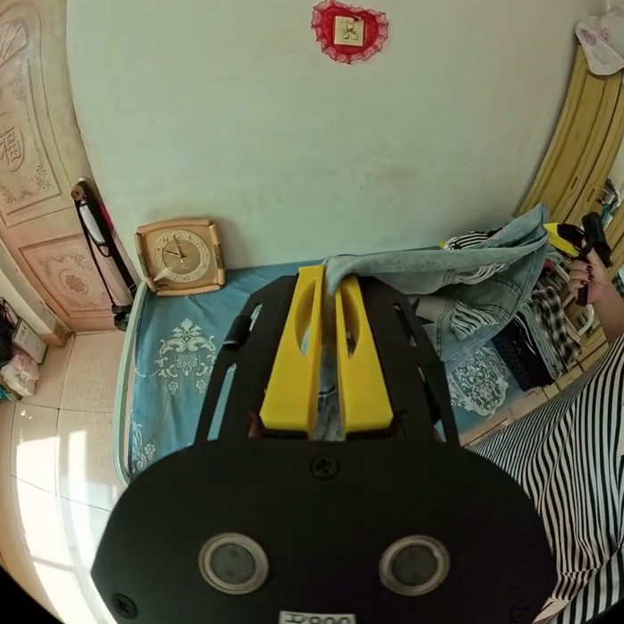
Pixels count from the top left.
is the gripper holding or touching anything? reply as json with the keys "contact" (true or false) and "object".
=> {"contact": true, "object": "light blue denim garment"}
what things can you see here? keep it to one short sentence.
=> there's a clock, a blue-covered surface, some clothes, a door, a light switch with a red heart-shaped trim and a person holding something black.
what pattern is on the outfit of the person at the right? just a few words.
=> black and white stripes
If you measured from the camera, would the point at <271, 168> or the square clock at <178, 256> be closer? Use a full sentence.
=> Between the point at <271, 168> and the square clock at <178, 256>, the one closer to the camera is the point at <271, 168>.
